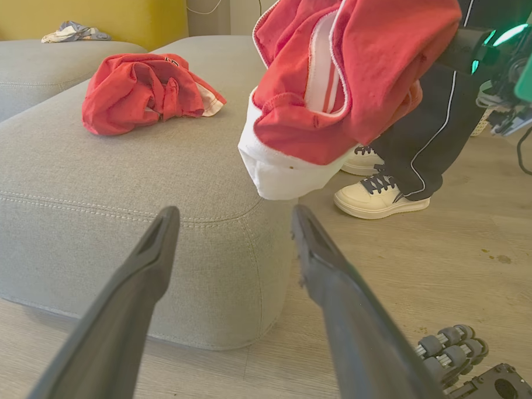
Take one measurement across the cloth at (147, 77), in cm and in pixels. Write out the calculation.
Actual size ~ 9.7 cm
Edges: (142, 53), (156, 122)
Size in pixels = sqrt((156 - 142)**2 + (122 - 53)**2) = 70 px
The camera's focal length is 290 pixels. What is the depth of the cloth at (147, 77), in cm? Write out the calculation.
Distance from the camera = focal length * actual size / size in pixels = 290 * 9.7 / 70 = 40.2 cm
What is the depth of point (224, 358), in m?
0.507
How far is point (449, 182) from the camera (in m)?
0.924
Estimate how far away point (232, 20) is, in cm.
139.1
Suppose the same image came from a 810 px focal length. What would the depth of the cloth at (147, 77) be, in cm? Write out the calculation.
Distance from the camera = focal length * actual size / size in pixels = 810 * 9.7 / 70 = 112.2 cm
